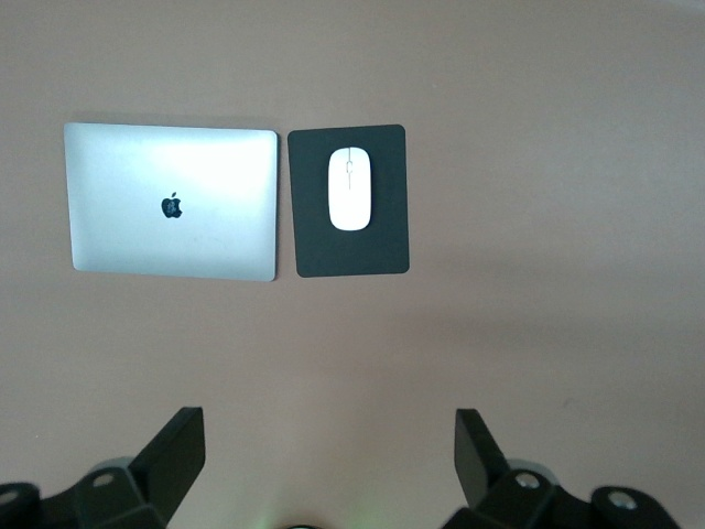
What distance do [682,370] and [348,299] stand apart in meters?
0.510

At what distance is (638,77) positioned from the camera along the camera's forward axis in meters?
0.567

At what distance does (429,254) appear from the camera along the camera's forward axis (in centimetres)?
61.6

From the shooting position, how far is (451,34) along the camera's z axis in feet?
1.856

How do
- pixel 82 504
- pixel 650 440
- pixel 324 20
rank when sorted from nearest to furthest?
pixel 82 504
pixel 324 20
pixel 650 440

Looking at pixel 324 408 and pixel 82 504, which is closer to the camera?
pixel 82 504

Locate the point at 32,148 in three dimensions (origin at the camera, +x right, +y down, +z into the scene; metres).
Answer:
(-0.464, -0.173, 0.607)

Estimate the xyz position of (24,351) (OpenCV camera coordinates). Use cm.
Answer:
(-51.6, 12.7, 65.9)

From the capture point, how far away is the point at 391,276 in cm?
62.3

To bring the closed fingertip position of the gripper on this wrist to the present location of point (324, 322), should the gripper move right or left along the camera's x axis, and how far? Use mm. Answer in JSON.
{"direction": "left", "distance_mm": 37}

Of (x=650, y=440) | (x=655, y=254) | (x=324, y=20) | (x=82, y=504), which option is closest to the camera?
(x=82, y=504)

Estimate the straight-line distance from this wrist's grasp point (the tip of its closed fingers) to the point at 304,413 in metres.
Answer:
0.529

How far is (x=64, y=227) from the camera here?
2.049ft

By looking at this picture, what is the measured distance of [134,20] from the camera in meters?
0.575

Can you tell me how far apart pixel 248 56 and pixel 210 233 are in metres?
0.248

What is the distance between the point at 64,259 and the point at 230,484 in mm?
435

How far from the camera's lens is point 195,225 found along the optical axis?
0.611 m

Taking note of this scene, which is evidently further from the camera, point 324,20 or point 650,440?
point 650,440

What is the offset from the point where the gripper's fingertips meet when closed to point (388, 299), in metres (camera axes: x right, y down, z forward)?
(0.058, -0.018, 0.464)

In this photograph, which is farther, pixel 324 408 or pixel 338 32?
pixel 324 408

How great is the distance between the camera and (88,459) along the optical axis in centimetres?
68.7

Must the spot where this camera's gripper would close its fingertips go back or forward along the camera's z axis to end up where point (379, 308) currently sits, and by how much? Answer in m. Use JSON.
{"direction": "forward", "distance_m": 0.467}

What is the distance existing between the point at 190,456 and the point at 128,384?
0.615 m

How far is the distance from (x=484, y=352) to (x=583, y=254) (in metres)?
0.200

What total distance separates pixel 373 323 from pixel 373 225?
145 millimetres

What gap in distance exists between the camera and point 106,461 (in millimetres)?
687

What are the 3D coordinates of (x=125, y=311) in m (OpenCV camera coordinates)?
(-0.350, 0.064, 0.643)
